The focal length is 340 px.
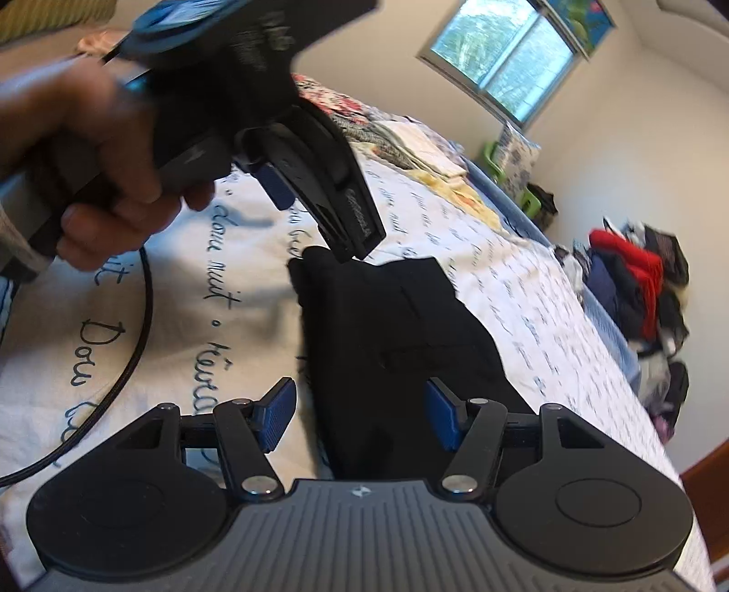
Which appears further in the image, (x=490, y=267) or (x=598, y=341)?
(x=598, y=341)

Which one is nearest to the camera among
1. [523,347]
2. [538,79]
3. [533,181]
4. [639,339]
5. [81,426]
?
[81,426]

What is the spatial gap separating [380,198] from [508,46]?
2.349 meters

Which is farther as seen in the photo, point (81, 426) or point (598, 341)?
point (598, 341)

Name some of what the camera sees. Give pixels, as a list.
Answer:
- pocket slit (427, 353)
- black cable (147, 303)

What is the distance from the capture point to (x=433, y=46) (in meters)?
1.654

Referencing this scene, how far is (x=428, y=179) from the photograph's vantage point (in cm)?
82.0

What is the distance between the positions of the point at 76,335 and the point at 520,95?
9.482 feet

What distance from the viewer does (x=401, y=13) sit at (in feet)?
4.695

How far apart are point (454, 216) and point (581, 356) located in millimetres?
342

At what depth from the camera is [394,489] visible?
5.5 centimetres

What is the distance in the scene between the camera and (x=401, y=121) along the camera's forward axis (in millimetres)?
1115

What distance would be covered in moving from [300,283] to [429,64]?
2.163 meters

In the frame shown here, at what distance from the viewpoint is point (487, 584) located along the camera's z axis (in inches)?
1.30

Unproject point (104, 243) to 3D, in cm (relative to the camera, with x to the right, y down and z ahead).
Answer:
(-11.0, -2.7, 11.3)

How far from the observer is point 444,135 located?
82.89 inches

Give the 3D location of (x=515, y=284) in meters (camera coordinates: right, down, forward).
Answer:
(0.258, -0.038, 0.541)

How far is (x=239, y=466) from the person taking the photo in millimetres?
61
